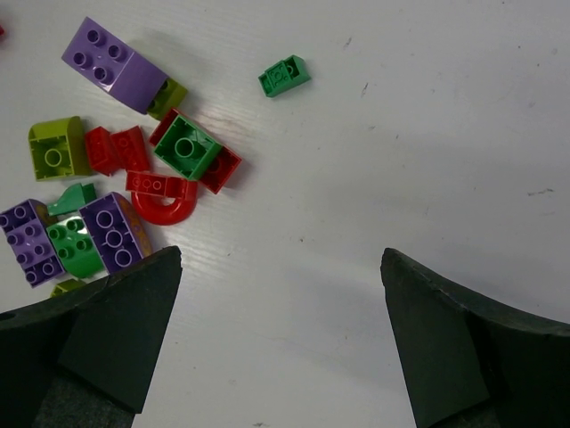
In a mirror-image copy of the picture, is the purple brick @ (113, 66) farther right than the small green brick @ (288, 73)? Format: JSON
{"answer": "yes"}
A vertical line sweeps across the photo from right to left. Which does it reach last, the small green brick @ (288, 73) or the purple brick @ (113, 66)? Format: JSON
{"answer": "the purple brick"}
